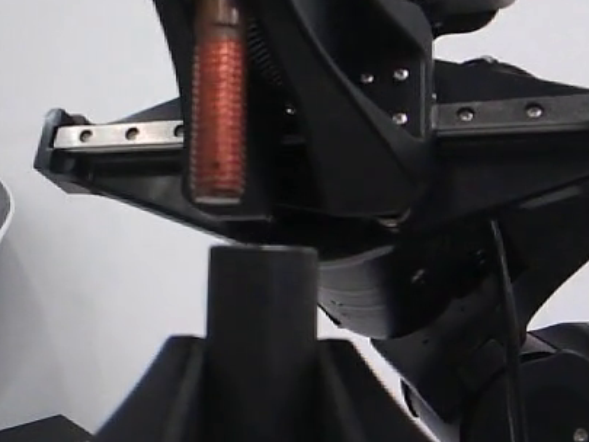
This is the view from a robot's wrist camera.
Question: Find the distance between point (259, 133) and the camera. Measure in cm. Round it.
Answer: 16 centimetres

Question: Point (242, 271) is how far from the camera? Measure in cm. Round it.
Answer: 11 centimetres

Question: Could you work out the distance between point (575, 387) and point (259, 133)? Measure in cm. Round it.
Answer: 17 centimetres

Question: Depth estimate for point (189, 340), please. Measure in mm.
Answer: 112 millimetres

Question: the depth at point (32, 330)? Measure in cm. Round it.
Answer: 87 centimetres

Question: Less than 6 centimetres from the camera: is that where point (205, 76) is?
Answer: No

